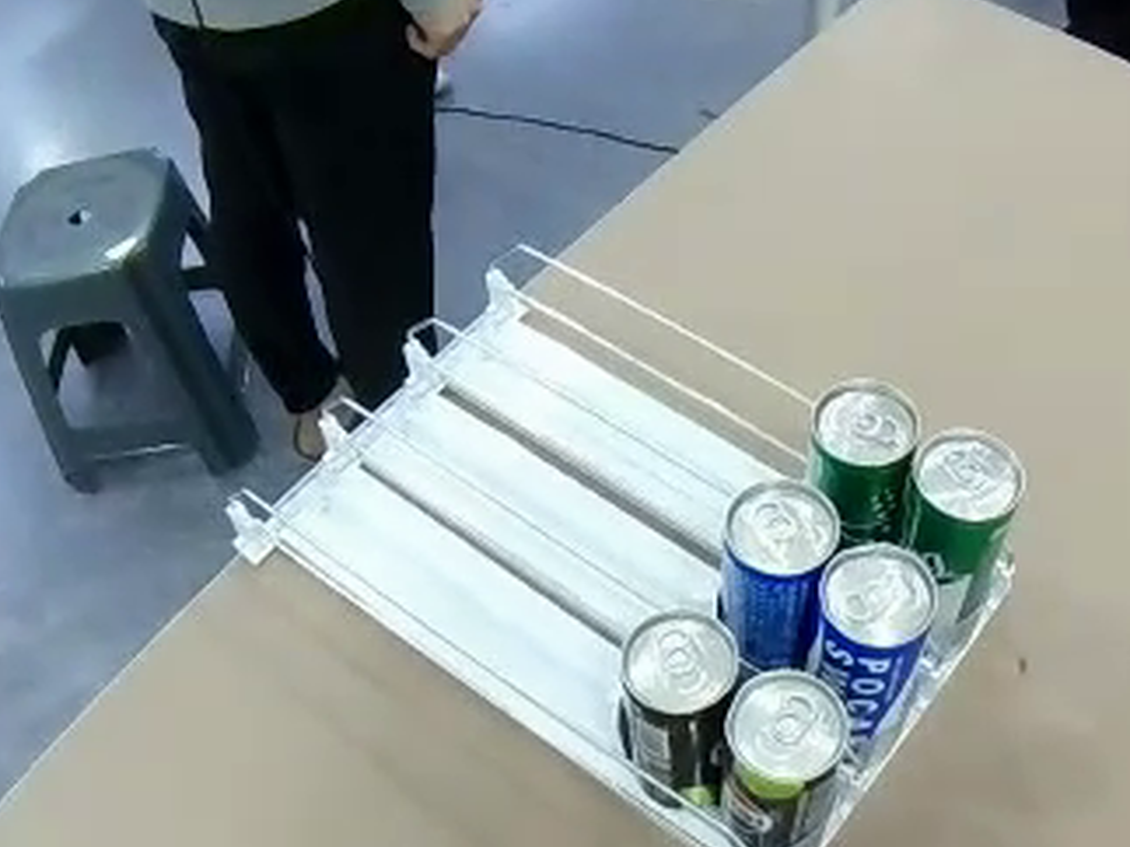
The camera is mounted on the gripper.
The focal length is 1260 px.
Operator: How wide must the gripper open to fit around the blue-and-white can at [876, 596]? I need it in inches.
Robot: 1.7 in
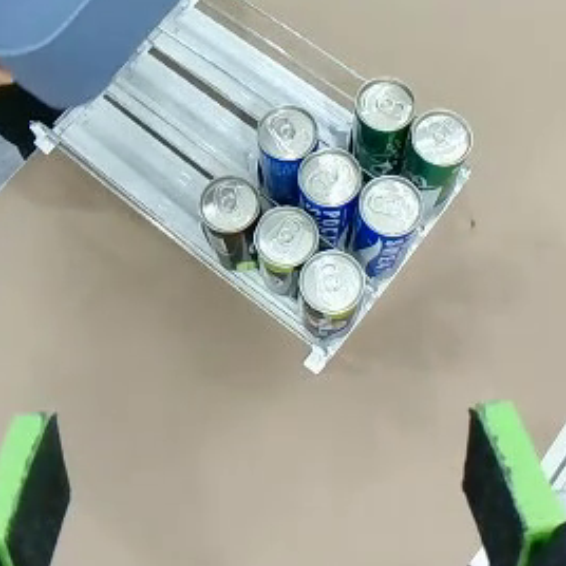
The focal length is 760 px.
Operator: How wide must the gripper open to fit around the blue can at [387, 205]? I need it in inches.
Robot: 1.8 in
